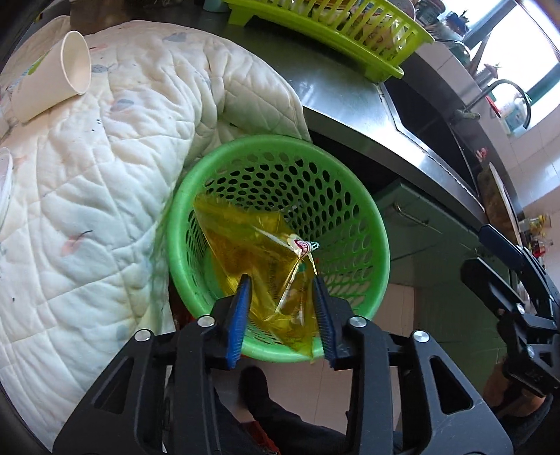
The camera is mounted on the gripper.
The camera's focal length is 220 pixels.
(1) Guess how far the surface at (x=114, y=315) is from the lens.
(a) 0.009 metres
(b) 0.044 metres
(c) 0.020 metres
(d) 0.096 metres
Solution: d
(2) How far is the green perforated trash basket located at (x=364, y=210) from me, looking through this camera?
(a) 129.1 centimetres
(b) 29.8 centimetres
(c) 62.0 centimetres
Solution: b
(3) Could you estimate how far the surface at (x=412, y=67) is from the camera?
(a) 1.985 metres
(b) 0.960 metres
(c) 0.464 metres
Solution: c
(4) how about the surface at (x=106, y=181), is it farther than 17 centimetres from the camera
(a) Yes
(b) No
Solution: b
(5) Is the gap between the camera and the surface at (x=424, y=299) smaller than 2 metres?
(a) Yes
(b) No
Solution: a
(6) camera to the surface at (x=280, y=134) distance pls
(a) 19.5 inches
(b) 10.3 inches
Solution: b
